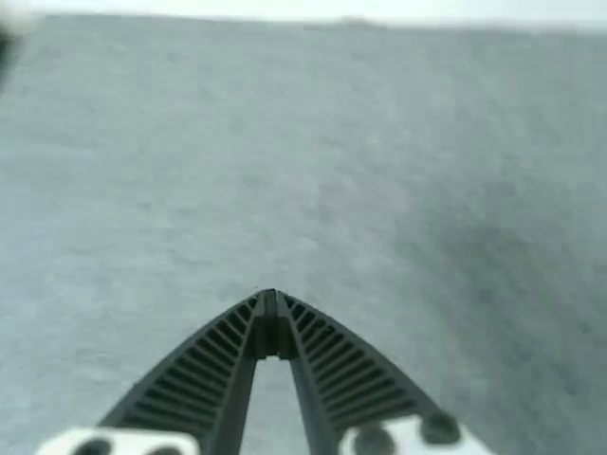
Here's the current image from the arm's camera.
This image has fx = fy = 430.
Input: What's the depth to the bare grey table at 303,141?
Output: 387 millimetres.
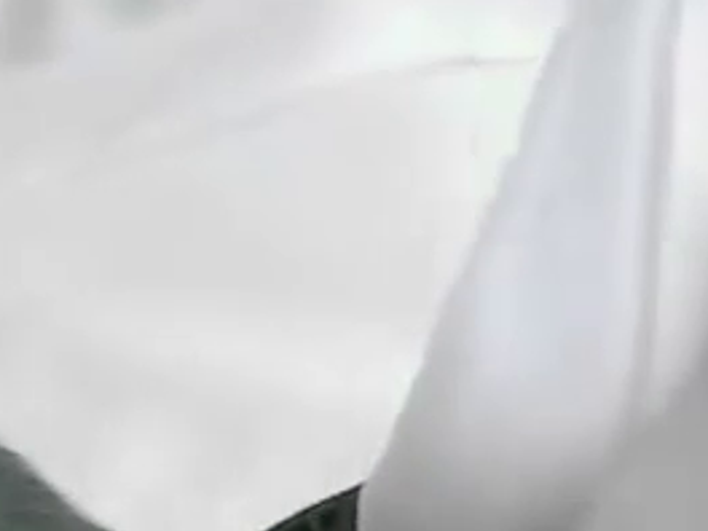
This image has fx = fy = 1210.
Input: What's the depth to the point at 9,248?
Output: 167 millimetres.
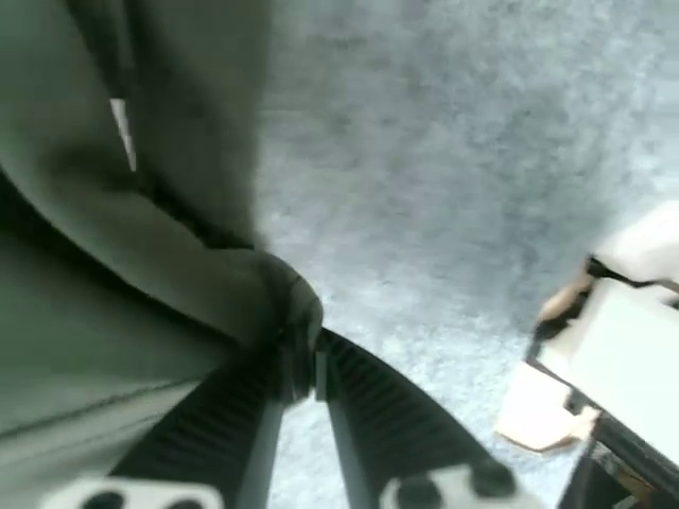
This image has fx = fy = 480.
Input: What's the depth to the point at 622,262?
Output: 198 millimetres.
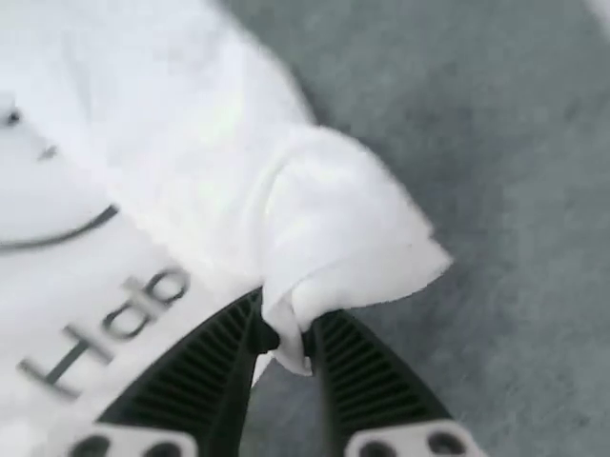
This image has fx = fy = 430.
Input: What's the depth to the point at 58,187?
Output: 135 millimetres.
